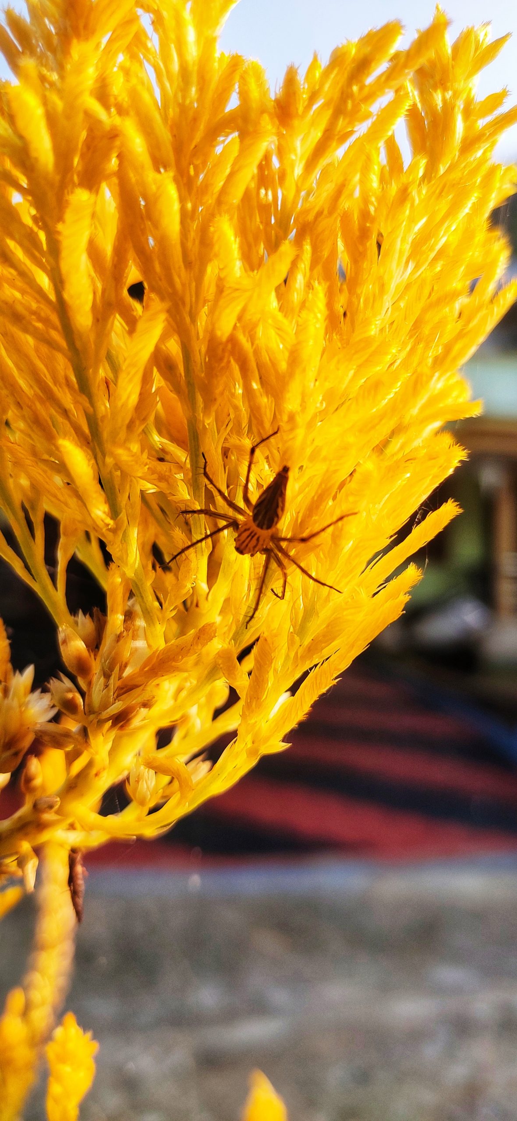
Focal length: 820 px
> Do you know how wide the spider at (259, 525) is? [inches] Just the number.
1.0
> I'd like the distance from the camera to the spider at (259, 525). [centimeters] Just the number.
10.7
